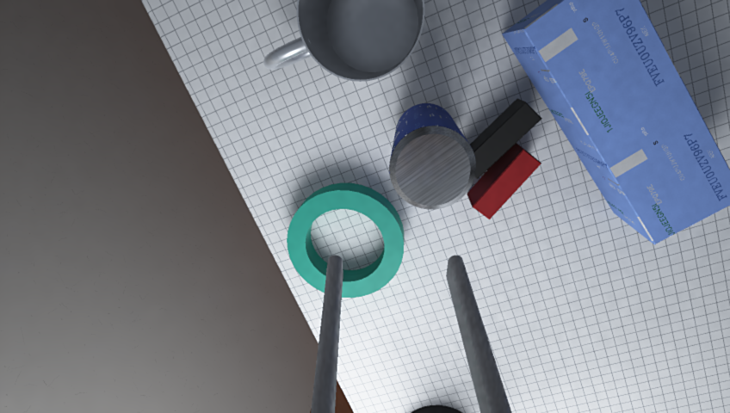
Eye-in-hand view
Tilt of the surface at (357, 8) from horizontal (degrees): 0 deg
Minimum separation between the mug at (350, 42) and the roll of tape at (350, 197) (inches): 4 in
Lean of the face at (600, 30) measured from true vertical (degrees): 90 deg
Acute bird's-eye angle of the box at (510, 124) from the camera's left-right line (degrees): 48 deg
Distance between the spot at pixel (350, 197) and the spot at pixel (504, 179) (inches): 5 in
